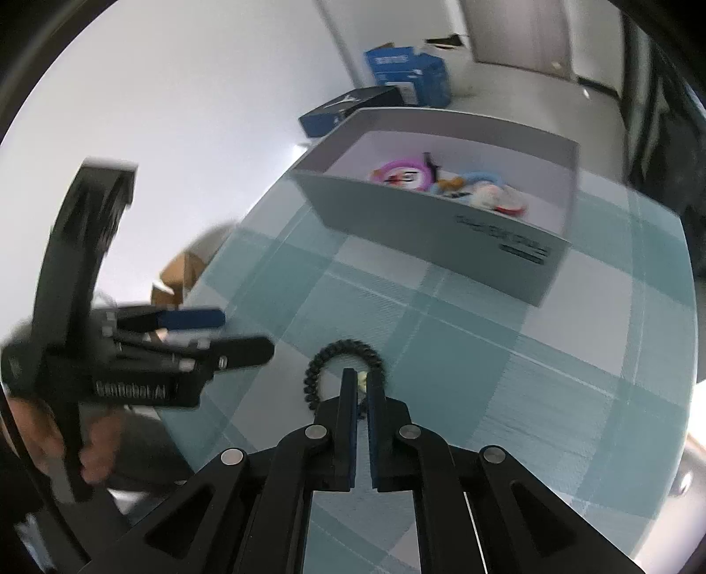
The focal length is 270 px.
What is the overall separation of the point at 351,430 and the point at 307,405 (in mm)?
86

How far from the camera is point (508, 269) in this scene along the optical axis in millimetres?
129

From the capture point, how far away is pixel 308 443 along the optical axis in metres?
0.073

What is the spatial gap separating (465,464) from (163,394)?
0.115 m

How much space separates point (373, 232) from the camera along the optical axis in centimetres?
18.6

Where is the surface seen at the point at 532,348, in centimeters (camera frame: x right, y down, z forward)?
(9.7, 2.4, 13.1)

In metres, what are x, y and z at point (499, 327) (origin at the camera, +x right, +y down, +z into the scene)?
(0.080, 0.013, 0.143)

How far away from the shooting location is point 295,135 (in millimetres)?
908

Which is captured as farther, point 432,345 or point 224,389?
point 224,389

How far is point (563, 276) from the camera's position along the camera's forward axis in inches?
5.49

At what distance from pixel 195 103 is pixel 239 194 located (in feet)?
1.289

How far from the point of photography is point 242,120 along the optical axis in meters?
0.726

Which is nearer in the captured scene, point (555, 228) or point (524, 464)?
point (524, 464)

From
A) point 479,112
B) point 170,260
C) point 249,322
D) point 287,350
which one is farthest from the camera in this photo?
point 479,112

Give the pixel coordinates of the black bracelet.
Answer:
(342, 349)

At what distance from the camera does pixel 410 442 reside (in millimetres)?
73

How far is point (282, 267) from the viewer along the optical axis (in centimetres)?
22.1

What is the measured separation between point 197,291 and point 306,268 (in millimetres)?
136
